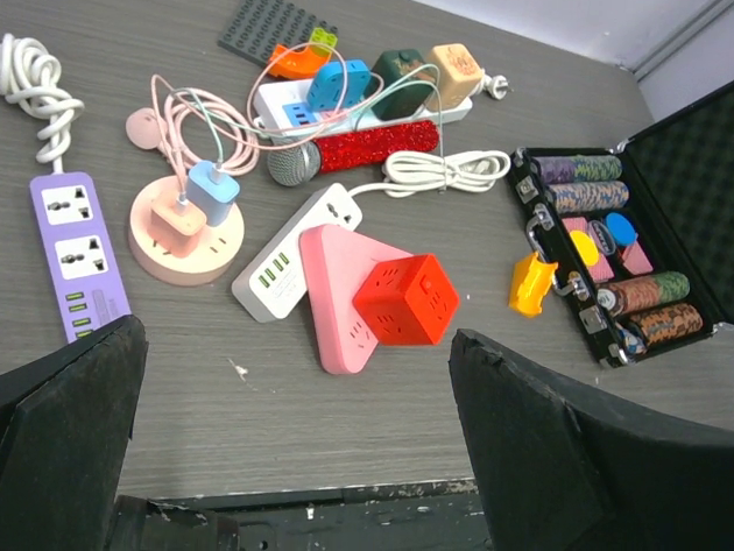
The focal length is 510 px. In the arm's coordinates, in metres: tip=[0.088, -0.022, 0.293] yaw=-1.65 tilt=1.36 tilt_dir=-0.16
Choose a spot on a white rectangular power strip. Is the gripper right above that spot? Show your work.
White rectangular power strip: at (270, 283)
Spot straight below the gripper: (175, 455)
Gap right in the picture ≈ 0.062 m
Gap up in the picture ≈ 0.141 m
Picture right, in the arm's axes = (cos(yaw), sin(yaw)) = (cos(-1.65), sin(-1.65)) = (-0.079, -0.997)
Picture up, in the arm's axes = (-sin(yaw), cos(yaw)) = (0.997, -0.079)
Move = gap right · picture right + gap up · picture up = 0.062 · (-0.079, -0.997) + 0.141 · (0.997, -0.079) = (0.136, -0.073) m
Goal = tip + move = (0.088, -0.022) + (0.136, -0.073) = (0.224, -0.095) m
Length of the move = √(0.136² + (-0.073)²) = 0.154 m
Lined up (within 0.02 m)? 0.154 ≥ 0.02, so no
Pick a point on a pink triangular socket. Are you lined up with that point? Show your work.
Pink triangular socket: at (341, 254)
Spot straight below the gripper: (175, 455)
Gap right in the picture ≈ 0.122 m
Gap up in the picture ≈ 0.170 m
Picture right, in the arm's axes = (cos(yaw), sin(yaw)) = (cos(-1.65), sin(-1.65)) = (-0.079, -0.997)
Picture up, in the arm's axes = (-sin(yaw), cos(yaw)) = (0.997, -0.079)
Move = gap right · picture right + gap up · picture up = 0.122 · (-0.079, -0.997) + 0.170 · (0.997, -0.079) = (0.160, -0.135) m
Goal = tip + move = (0.088, -0.022) + (0.160, -0.135) = (0.248, -0.157) m
Length of the move = √(0.160² + (-0.135)²) = 0.209 m
Lined up (within 0.02 m)? 0.209 ≥ 0.02, so no
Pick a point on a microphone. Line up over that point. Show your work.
Microphone: at (341, 152)
Spot straight below the gripper: (175, 455)
Gap right in the picture ≈ 0.139 m
Gap up in the picture ≈ 0.315 m
Picture right, in the arm's axes = (cos(yaw), sin(yaw)) = (cos(-1.65), sin(-1.65)) = (-0.079, -0.997)
Picture up, in the arm's axes = (-sin(yaw), cos(yaw)) = (0.997, -0.079)
Move = gap right · picture right + gap up · picture up = 0.139 · (-0.079, -0.997) + 0.315 · (0.997, -0.079) = (0.303, -0.163) m
Goal = tip + move = (0.088, -0.022) + (0.303, -0.163) = (0.391, -0.185) m
Length of the move = √(0.303² + (-0.163)²) = 0.344 m
Lined up before the move (within 0.02 m)? 0.344 ≥ 0.02, so no
